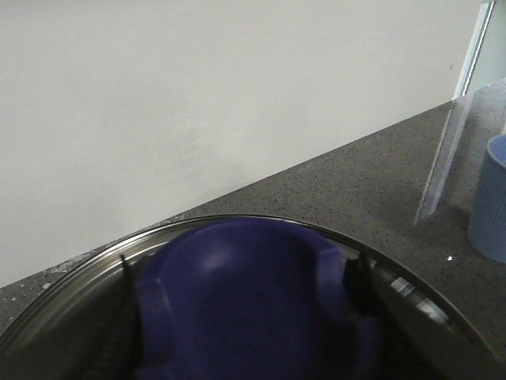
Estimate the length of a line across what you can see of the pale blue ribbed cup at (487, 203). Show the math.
Physical size ≈ 10.8 cm
Endpoints: (487, 145), (487, 256)
Size in pixels = 256 - 145 = 111 px
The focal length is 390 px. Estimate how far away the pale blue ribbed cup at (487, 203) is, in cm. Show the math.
Depth = focal length × physical size / size in pixels = 390 × 10.8 / 111 = 37.9 cm
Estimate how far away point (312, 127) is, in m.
0.50
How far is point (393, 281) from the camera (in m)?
0.17
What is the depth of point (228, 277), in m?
0.10
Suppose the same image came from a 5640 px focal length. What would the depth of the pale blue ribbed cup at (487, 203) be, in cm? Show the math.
Depth = focal length × physical size / size in pixels = 5640 × 10.8 / 111 = 548.8 cm
